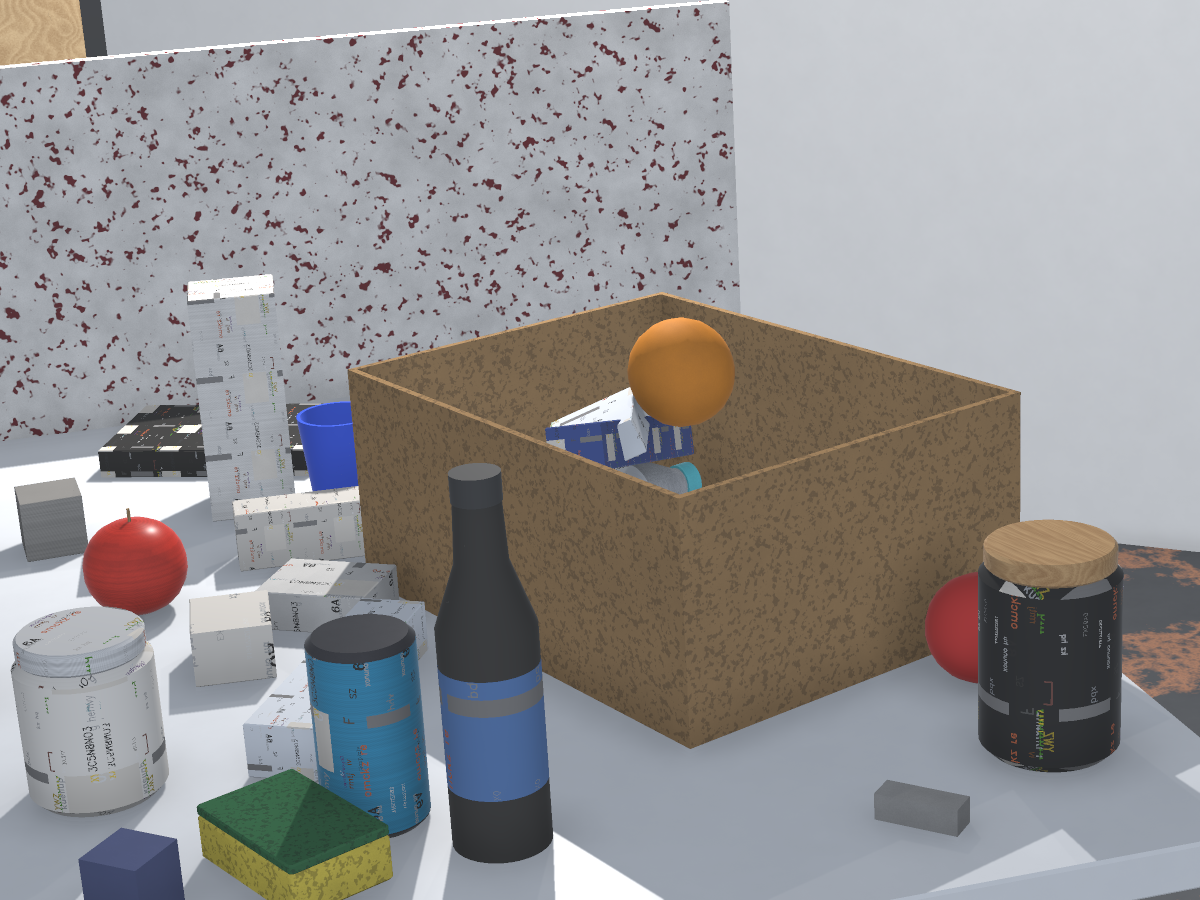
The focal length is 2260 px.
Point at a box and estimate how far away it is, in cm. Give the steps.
Location: (240, 390)
Edges: (199, 401), (284, 392)
Size in the image = √((284 - 199)² + (401 - 392)²) = 85 px
Real size ≈ 7.0 cm
Depth = focal length × real size / size in the image = 2260 × 7.0 / 85 = 186.1 cm
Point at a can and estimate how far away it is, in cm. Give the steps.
Location: (370, 717)
Edges: (357, 615), (376, 817)
Size in the image = √((376 - 357)² + (817 - 615)²) = 203 px
Real size ≈ 12.0 cm
Depth = focal length × real size / size in the image = 2260 × 12.0 / 203 = 133.6 cm
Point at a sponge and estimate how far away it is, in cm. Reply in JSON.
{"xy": [295, 840], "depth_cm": 128.0}
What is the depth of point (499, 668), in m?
1.274
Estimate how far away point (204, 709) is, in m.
1.538
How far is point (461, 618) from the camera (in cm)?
127.1
